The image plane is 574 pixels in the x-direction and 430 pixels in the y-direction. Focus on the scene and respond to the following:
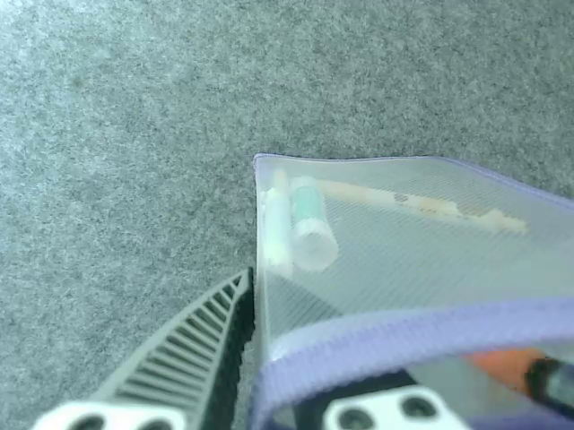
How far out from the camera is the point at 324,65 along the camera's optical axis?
11.13 inches

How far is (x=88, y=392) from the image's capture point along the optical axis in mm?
242

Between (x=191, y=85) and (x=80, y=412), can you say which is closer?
(x=80, y=412)

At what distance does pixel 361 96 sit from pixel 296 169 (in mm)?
73

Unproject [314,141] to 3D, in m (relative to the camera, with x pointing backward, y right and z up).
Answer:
(-0.279, 0.020, 0.050)

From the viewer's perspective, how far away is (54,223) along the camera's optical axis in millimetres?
243

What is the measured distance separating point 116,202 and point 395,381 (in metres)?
0.217

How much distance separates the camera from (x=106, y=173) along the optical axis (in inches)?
9.84

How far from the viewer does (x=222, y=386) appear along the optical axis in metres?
0.089

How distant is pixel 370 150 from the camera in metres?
0.288

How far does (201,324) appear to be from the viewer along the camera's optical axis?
0.103 metres

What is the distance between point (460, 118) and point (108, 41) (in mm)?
250

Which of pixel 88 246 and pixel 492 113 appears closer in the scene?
pixel 88 246

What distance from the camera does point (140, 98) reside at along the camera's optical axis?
0.840 feet

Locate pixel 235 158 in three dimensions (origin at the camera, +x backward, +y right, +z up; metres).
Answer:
(-0.267, -0.033, 0.037)

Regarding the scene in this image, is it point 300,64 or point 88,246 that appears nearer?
point 88,246

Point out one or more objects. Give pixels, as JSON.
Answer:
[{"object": "pouch", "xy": [404, 260]}, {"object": "green-capped tube", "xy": [309, 229]}, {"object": "pale pen", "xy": [413, 202]}]

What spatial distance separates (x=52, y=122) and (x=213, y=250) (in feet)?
0.405
